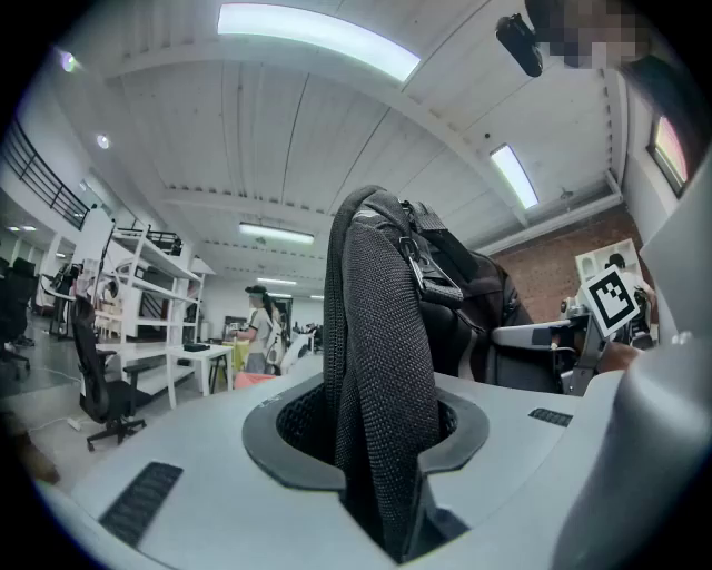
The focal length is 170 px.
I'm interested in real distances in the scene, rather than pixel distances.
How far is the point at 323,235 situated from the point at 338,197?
1.17 meters

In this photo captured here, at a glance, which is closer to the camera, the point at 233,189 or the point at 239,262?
the point at 233,189

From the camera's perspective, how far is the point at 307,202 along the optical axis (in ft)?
7.71

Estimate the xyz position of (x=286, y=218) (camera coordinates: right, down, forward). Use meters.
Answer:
(-1.147, -1.034, 2.404)

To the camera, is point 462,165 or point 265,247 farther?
point 265,247

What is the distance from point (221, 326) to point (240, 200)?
5.31 metres

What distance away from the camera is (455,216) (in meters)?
2.61

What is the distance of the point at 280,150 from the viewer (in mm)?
1467

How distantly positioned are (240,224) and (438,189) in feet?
9.79

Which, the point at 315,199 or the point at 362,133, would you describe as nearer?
the point at 362,133

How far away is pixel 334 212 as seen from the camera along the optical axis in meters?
2.62

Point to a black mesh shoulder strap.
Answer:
(378, 369)

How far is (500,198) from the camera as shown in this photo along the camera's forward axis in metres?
2.02

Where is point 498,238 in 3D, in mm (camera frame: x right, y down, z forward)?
(3161, -1055, 3134)

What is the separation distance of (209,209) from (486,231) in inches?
207.79

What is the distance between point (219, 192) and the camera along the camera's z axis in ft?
6.19

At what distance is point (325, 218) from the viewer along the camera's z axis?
267.2 centimetres

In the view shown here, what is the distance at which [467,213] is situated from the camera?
8.123ft
